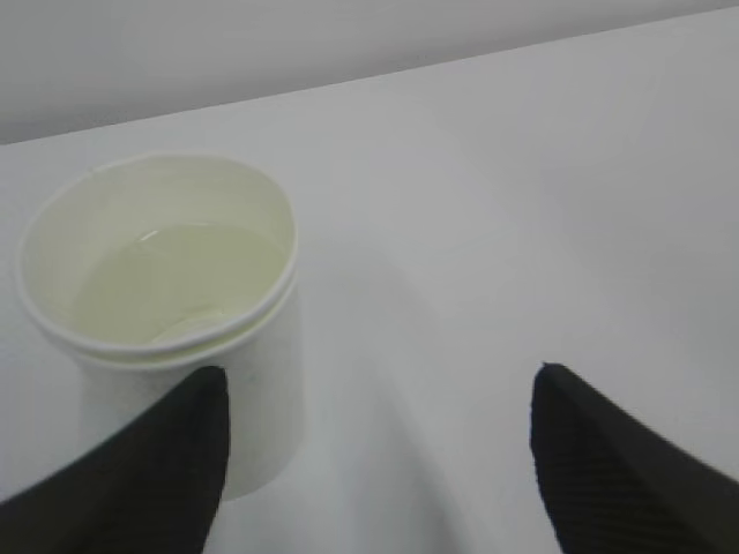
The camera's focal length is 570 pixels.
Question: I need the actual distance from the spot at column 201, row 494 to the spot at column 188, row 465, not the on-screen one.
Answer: 1.0 cm.

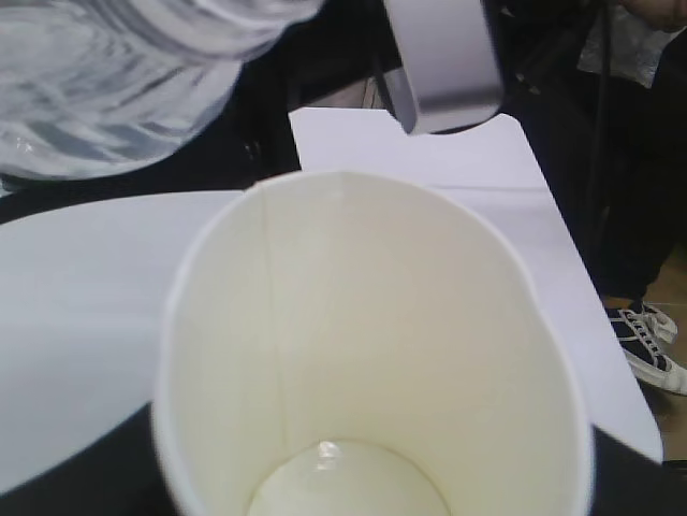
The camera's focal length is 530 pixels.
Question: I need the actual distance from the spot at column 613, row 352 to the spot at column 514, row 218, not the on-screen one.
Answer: 13.2 cm.

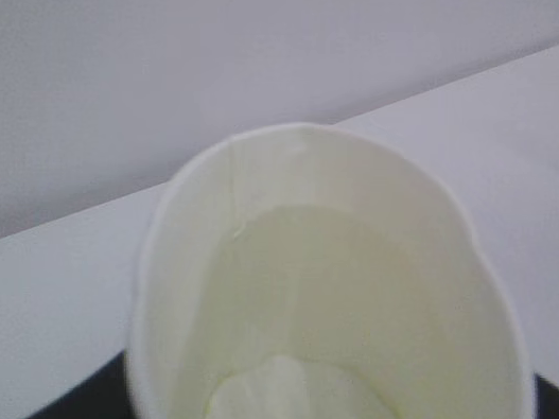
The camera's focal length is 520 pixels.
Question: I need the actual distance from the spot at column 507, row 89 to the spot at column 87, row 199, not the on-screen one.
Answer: 38.8 cm.

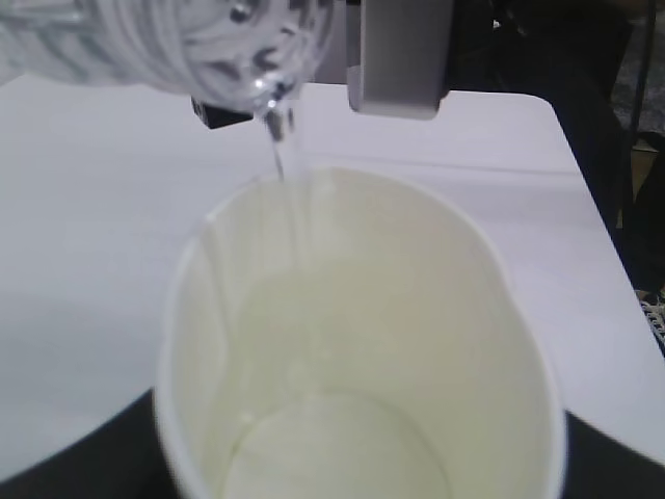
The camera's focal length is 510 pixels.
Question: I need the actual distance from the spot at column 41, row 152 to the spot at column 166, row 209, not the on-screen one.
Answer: 14.2 cm.

